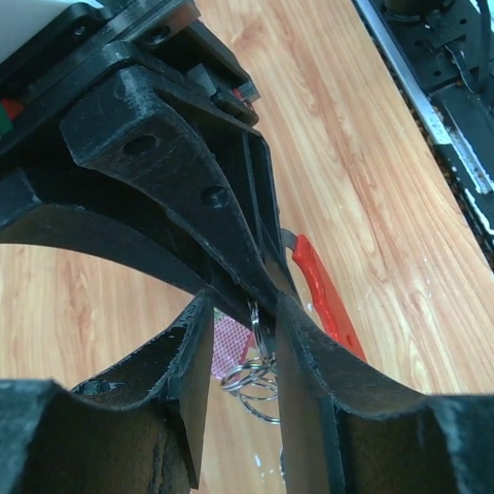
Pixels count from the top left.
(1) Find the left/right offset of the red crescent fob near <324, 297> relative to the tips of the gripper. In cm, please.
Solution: 3.9 right
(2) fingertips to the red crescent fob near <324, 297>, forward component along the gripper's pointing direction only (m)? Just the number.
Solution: 0.041
